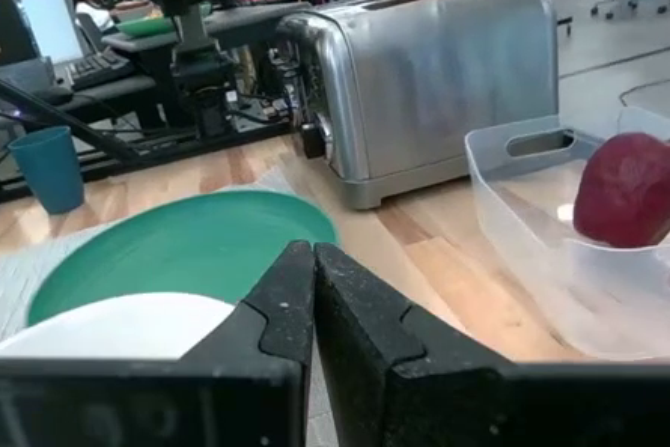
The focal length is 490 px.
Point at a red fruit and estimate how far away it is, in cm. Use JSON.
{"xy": [643, 169], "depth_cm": 32.8}
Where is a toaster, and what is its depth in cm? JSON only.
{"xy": [422, 69], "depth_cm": 46.0}
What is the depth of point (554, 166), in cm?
47.1
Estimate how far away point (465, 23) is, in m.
0.460
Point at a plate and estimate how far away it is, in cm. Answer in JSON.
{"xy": [197, 246], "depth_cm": 48.1}
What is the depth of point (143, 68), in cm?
118.8
